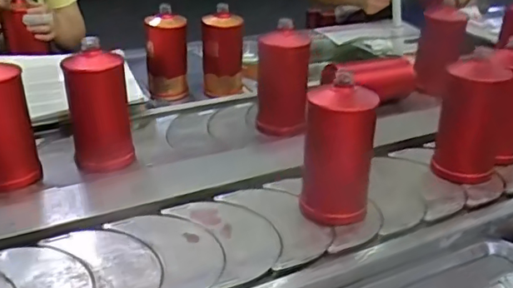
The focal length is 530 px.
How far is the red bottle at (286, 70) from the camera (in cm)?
90.1
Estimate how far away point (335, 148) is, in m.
0.630
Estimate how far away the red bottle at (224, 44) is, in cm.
113.1
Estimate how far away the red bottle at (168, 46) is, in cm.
111.3
